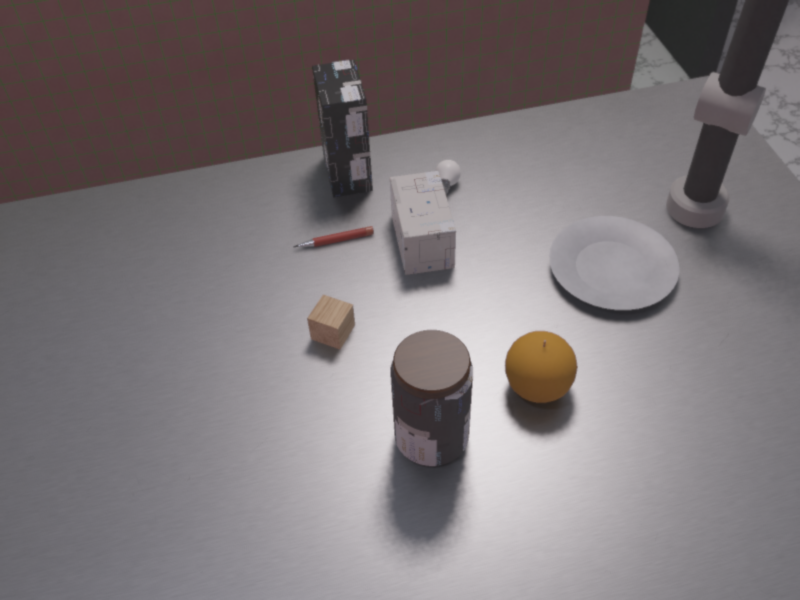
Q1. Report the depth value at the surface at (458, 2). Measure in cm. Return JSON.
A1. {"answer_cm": 146.5}

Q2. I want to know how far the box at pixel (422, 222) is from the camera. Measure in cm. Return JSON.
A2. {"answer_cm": 108.1}

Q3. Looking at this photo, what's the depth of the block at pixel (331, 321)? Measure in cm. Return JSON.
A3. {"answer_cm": 101.7}

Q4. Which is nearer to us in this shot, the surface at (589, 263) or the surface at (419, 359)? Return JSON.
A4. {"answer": "surface at (419, 359)"}

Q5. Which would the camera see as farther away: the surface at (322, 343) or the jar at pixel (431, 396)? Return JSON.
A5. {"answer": "surface at (322, 343)"}

